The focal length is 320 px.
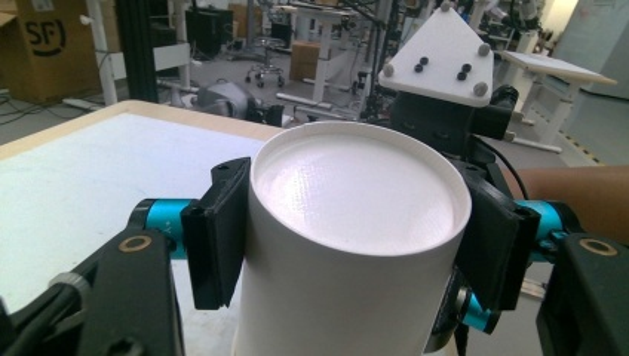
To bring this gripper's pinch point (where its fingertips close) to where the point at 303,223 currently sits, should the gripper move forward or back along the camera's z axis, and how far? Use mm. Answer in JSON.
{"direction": "back", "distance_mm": 35}

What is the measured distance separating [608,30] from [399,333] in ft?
17.147

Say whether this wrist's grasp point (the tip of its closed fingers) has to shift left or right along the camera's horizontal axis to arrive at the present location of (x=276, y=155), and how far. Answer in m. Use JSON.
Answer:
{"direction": "left", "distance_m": 0.021}

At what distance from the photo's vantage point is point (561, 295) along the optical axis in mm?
66

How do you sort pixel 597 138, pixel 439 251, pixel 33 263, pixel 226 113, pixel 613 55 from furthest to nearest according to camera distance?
pixel 613 55 > pixel 597 138 > pixel 226 113 > pixel 33 263 > pixel 439 251

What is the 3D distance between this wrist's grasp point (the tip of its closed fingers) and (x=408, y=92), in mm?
85

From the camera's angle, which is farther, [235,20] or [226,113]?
[235,20]

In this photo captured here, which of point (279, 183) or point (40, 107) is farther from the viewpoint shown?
point (40, 107)

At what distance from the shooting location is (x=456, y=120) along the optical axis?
0.164 meters

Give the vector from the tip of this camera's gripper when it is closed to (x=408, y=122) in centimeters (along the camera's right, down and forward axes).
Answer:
(4.1, -3.7, 6.1)

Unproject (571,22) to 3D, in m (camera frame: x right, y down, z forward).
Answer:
(3.444, -2.076, 4.282)

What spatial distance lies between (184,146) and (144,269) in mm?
446

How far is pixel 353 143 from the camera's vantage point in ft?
0.351

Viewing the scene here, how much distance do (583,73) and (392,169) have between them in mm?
3067

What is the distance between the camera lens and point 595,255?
6.2cm

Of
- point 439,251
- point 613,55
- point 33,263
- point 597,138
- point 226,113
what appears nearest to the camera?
point 439,251

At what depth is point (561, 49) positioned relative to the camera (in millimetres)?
4389

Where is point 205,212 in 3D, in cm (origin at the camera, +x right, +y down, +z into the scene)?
(-2.5, 0.8, 7.3)

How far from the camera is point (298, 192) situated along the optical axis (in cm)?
8.7

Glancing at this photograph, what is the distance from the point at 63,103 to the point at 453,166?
2.717 meters

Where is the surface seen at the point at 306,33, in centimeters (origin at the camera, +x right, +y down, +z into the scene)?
(-13.3, -227.7, 505.8)

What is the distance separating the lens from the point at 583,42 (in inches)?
158.31

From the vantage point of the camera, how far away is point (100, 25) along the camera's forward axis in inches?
70.92

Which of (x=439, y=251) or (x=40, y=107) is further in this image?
(x=40, y=107)

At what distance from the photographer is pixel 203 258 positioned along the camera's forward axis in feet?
0.248

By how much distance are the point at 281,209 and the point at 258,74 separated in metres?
3.344

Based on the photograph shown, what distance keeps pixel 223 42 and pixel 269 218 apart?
15.327 feet
